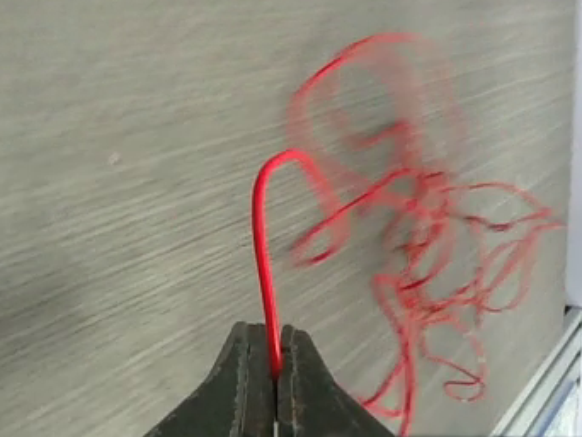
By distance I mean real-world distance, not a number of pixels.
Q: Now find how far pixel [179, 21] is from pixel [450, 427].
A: Roughly 0.277 metres.
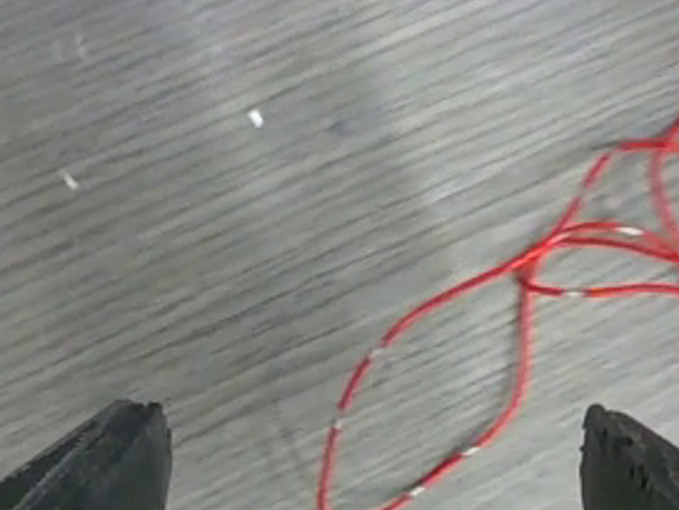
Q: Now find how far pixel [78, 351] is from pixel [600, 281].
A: Roughly 0.106 metres.
